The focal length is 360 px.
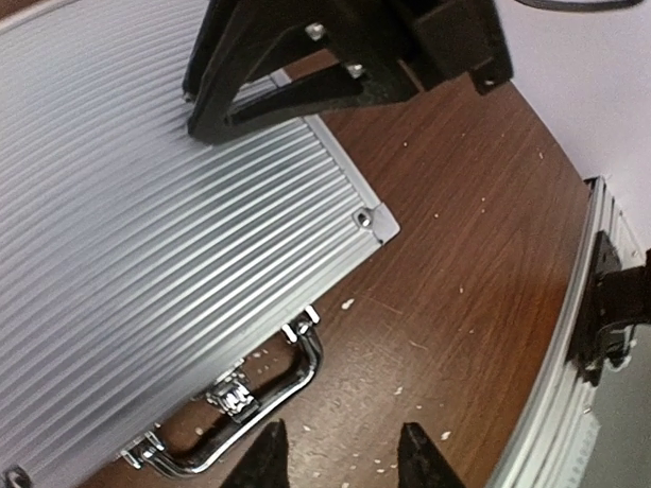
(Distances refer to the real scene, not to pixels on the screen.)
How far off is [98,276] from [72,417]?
4.9cm

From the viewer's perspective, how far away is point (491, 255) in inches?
10.62

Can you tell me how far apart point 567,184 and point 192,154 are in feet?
1.379

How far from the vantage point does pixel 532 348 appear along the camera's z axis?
0.264 m

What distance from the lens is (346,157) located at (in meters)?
0.156

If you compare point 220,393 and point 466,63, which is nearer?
point 466,63

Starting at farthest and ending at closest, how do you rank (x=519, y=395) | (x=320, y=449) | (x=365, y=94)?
(x=519, y=395) → (x=320, y=449) → (x=365, y=94)

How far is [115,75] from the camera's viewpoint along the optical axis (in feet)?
0.404

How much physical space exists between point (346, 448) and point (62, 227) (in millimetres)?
181

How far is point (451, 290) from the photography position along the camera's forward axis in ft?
0.796

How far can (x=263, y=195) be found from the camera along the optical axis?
5.39 inches

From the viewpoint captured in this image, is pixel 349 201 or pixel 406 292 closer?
pixel 349 201

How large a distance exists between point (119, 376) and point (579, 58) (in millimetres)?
513

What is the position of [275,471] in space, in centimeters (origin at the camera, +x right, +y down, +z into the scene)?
(-1.2, 5.1, 6.9)

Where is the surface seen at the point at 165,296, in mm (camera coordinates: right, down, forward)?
(-54, 17, 112)

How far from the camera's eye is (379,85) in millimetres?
102

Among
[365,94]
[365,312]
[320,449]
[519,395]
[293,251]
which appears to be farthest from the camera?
[519,395]

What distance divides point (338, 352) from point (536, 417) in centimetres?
20.4

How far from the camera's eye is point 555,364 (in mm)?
273

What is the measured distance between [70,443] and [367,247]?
0.448 ft

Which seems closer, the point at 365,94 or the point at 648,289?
the point at 365,94

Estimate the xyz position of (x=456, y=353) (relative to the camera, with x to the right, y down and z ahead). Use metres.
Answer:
(0.091, 0.077, 0.230)

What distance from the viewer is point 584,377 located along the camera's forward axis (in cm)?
28.3
